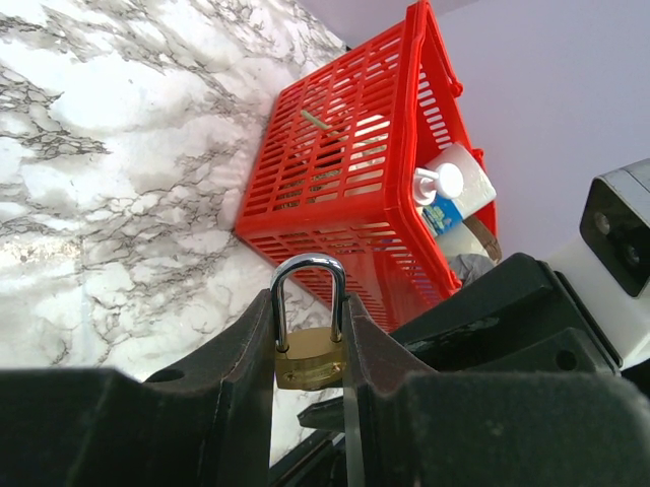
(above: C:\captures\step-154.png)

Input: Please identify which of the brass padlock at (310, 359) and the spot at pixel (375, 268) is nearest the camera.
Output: The brass padlock at (310, 359).
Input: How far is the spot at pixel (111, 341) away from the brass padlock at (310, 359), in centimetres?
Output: 27.2 cm.
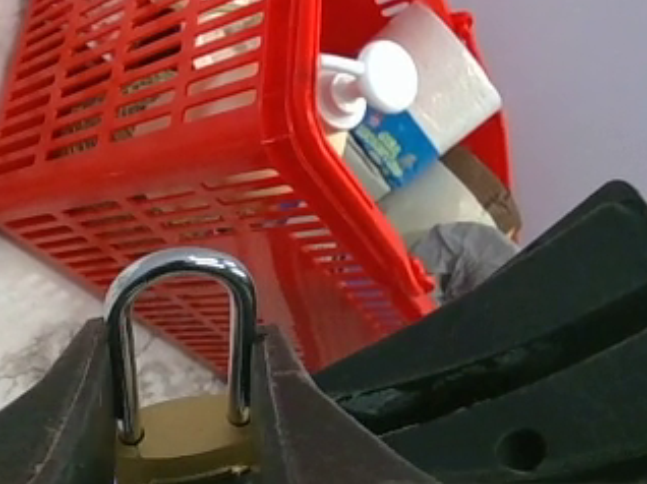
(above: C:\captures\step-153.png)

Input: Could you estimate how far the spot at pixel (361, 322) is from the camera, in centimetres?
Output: 51.6 cm.
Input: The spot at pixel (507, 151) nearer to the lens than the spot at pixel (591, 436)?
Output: Nope.
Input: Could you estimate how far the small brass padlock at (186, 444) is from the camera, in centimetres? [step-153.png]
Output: 14.7 cm.
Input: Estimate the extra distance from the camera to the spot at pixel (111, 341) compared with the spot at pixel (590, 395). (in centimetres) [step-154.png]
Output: 31.3 cm.
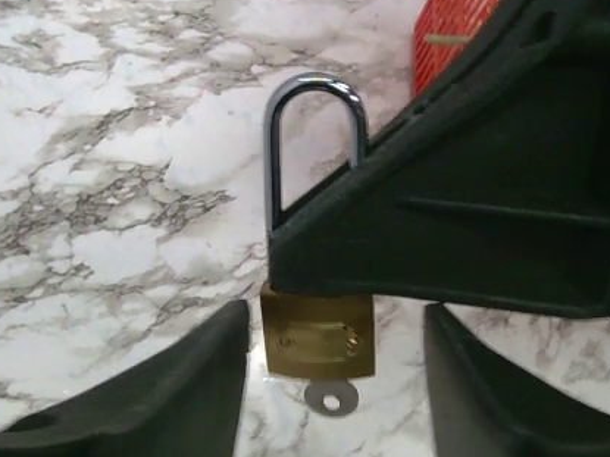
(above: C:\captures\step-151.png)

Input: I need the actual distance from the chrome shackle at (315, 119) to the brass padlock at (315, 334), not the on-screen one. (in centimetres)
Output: 41.0 cm.
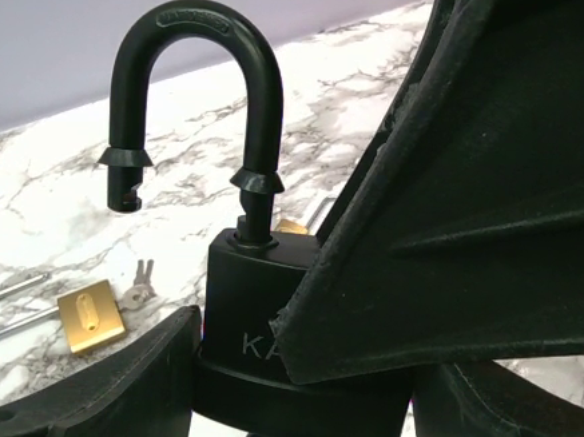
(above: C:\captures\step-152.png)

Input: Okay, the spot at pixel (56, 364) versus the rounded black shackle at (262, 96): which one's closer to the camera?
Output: The rounded black shackle at (262, 96).
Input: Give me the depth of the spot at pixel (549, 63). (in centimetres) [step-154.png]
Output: 71.3 cm.
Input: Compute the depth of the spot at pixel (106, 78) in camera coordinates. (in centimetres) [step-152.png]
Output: 61.5 cm.
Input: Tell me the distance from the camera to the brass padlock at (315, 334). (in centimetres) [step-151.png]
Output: 15.1 cm.
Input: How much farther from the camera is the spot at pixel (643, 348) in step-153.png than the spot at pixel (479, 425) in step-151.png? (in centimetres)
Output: 8.6 cm.
